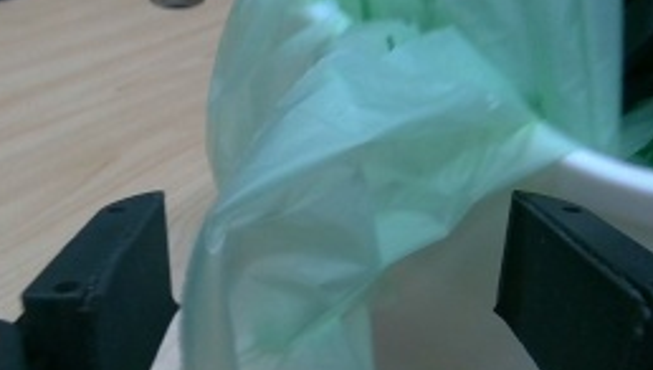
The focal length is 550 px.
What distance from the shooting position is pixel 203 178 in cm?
31.8

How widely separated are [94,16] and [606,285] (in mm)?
470

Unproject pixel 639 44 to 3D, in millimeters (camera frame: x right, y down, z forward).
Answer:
(69, -31, 128)

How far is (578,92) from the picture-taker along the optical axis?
115 millimetres

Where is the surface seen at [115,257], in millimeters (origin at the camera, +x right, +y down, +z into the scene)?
(-31, 11, 78)

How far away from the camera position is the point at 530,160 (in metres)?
0.103

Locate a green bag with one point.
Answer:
[365, 173]

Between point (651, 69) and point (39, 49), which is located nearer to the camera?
point (651, 69)

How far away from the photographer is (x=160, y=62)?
1.347 ft

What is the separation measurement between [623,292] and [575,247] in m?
0.012

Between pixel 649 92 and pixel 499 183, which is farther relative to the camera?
pixel 649 92

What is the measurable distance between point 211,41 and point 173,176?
0.166m

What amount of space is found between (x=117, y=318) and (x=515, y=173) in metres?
0.074

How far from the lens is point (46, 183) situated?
0.301 m

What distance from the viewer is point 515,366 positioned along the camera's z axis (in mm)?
156

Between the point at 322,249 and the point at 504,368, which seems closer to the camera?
the point at 322,249

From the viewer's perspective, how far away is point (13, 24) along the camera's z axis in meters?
0.436

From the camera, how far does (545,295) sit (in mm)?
92
